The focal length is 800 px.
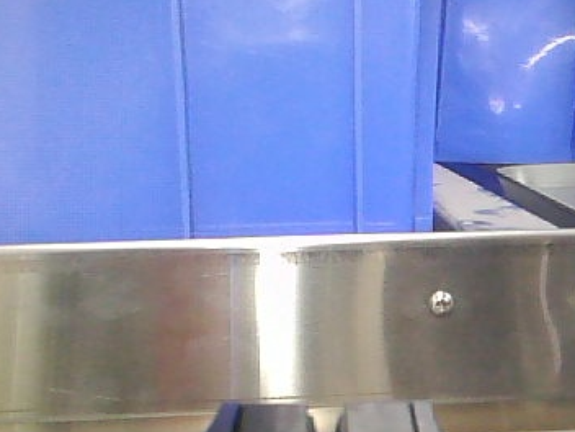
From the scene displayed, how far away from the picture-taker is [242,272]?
29.6cm

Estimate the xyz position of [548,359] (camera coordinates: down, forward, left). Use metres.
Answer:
(0.055, 0.307, -0.100)

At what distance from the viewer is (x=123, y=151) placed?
0.322 metres

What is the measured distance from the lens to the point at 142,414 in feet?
0.985

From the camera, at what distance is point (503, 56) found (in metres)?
0.567

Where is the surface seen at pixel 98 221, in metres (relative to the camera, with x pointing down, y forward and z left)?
(0.002, 0.328, 0.076)

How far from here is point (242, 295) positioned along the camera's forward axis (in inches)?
11.71

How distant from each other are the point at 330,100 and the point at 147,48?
0.244 ft

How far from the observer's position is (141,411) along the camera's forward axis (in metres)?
0.300

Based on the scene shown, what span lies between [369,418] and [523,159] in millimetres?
504

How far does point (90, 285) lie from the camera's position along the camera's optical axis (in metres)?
0.293

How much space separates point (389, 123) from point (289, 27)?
0.182ft

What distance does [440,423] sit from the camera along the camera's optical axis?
0.995 ft

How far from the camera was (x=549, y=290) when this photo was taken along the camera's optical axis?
0.302m

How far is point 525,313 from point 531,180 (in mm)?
192

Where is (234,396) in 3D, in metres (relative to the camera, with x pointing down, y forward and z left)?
(0.067, 0.299, 0.020)

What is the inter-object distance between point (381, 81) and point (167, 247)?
0.356 feet

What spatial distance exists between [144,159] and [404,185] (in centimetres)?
10.7
